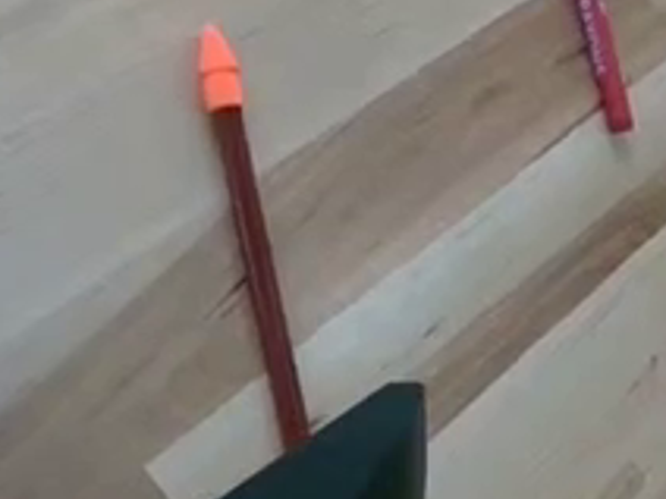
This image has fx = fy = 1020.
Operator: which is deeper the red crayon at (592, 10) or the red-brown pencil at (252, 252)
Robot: I think the red crayon.
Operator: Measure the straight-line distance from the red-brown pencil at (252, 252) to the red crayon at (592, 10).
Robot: Looks like 145 millimeters.
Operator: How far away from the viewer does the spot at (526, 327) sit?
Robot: Looks like 307 millimeters.
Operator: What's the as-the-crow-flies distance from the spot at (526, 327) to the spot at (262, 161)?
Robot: They're about 93 millimeters apart.
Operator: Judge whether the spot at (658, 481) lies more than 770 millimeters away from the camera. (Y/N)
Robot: N
